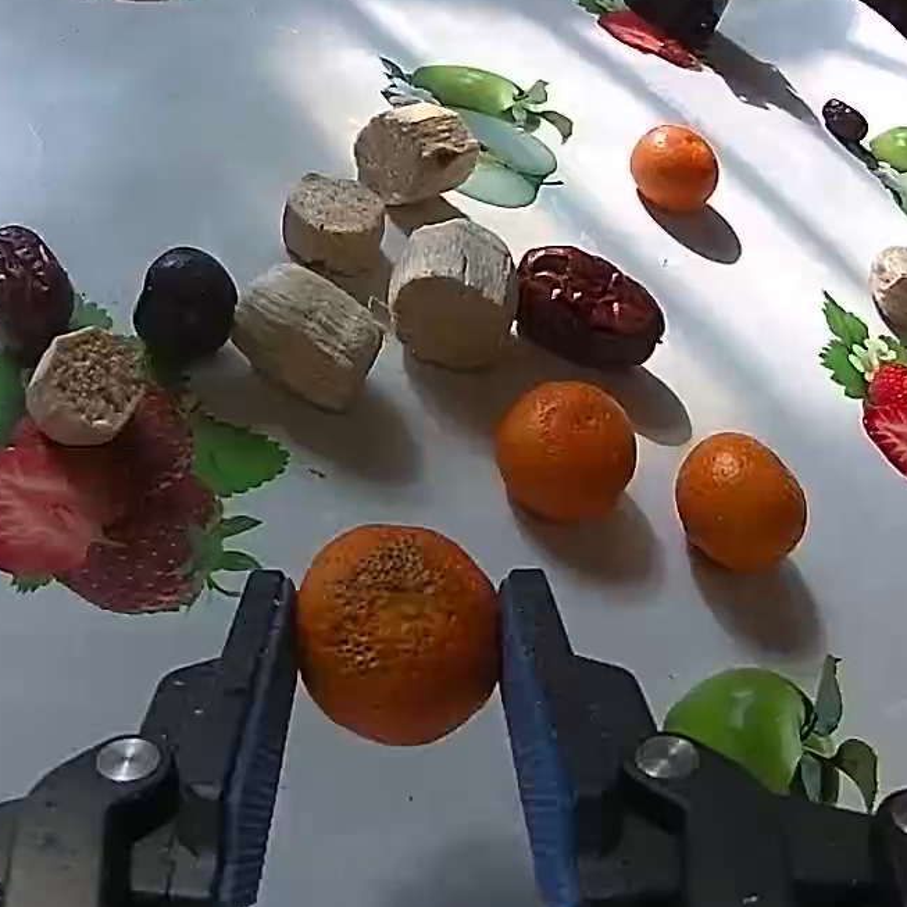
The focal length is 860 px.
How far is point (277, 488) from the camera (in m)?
0.19
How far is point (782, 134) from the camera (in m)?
0.38
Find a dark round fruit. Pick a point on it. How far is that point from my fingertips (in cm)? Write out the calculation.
Where the fingertips would meet: at (396, 594), depth ≈ 13.1 cm
Dark round fruit: at (189, 303), depth ≈ 19.5 cm
Ahead = object depth − fingertip depth = 19.5 − 13.1 = 6.4 cm
Right of the fingertips ≈ -4.8 cm
Down from the fingertips ≈ -5.1 cm
Total distance = √(ahead² + right² + down²) = √(6.4² + (-4.8)² + (-5.1)²) = 9.5 cm
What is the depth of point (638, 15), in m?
0.43
